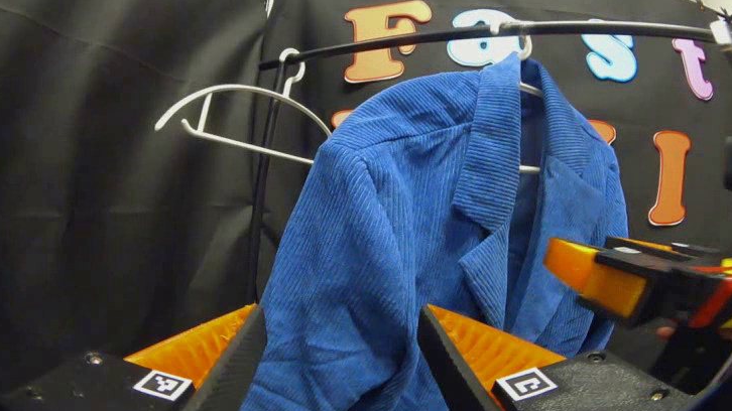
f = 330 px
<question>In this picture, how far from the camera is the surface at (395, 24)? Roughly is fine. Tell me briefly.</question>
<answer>It's about 0.82 m away.</answer>
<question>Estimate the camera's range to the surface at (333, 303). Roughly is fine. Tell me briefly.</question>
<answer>It's about 0.23 m away.</answer>
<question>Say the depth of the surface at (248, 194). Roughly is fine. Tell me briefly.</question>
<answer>I'd estimate 1.02 m.</answer>
